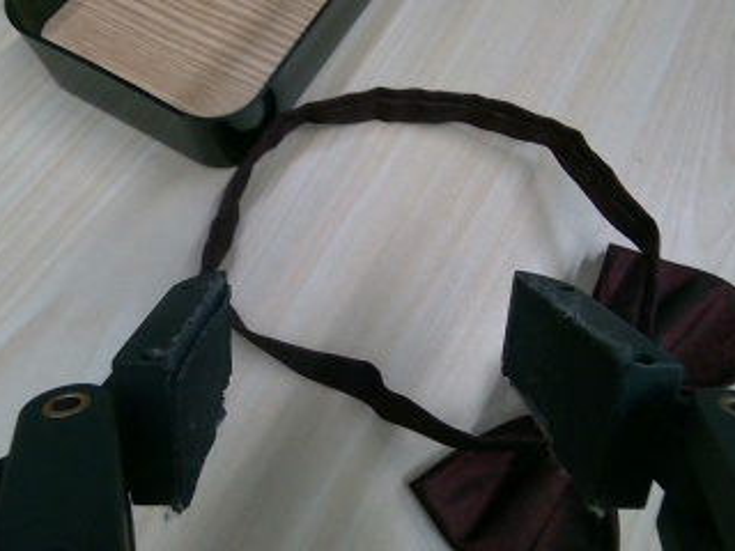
I want to know how far the spot at <141, 297> is from the camera. Measure in meters.
0.162 m
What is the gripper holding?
The gripper isn't holding anything; its jaws are open.
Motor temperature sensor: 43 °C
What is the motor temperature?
The motor temperature is 43 °C.
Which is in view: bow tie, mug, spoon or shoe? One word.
Bowtie
How far is it from the spot at <338, 490> over to the thin strap at <345, 379>? Measure in meters.
0.033 m
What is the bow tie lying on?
A pale wood-grain surface.
